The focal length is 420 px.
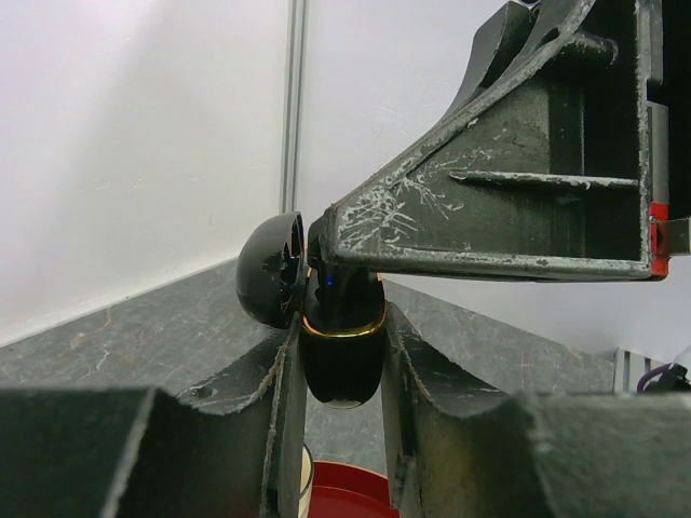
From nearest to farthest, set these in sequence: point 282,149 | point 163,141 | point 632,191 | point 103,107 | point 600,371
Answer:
point 632,191, point 103,107, point 600,371, point 163,141, point 282,149

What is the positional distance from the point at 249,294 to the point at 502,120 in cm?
7.8

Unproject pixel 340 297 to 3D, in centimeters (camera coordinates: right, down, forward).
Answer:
(-0.3, 0.9, 11.0)

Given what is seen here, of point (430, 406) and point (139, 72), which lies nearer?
point (430, 406)

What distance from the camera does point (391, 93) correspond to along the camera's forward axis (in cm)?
79.9

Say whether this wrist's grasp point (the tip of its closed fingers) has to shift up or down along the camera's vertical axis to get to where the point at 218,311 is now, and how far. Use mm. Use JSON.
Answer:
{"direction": "down", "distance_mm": 64}

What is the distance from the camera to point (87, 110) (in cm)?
59.0

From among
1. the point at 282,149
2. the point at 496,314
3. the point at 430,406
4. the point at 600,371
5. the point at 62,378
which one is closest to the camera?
the point at 430,406

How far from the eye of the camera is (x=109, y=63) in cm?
59.4

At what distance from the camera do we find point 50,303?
62.2 centimetres

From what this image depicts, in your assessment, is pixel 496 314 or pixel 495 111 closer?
pixel 495 111

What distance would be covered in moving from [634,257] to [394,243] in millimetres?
61

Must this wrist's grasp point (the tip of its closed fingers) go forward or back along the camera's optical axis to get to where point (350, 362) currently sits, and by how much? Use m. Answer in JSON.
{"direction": "back", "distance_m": 0.038}

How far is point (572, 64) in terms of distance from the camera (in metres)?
0.112

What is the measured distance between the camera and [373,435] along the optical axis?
48.6cm

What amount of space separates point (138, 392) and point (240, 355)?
1.936ft

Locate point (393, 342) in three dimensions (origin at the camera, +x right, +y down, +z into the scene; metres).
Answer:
(0.011, 0.021, 0.109)

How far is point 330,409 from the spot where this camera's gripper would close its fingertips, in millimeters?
403

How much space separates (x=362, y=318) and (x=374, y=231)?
27mm

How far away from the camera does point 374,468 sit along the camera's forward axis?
444 mm

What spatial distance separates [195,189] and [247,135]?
159 millimetres

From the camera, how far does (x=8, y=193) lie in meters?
0.540

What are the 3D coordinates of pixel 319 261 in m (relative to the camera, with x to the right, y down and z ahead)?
(-0.009, 0.000, 0.114)

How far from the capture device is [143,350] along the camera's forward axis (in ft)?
1.904

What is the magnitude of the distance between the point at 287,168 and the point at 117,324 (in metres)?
0.498

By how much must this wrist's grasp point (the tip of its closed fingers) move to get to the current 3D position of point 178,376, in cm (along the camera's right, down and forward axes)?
(-22.1, 12.9, 39.1)
